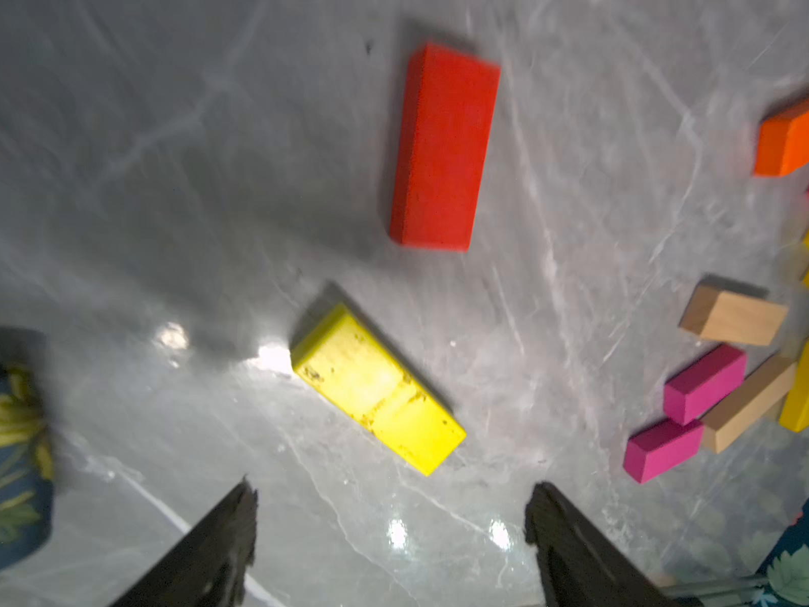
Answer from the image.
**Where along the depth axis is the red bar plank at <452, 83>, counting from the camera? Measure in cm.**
11.0 centimetres

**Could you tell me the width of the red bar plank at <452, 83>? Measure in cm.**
3.1 centimetres

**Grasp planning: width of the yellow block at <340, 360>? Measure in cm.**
2.8 centimetres

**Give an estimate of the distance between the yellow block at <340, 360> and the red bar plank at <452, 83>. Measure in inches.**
3.8 inches

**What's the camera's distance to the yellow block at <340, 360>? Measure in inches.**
5.1 inches

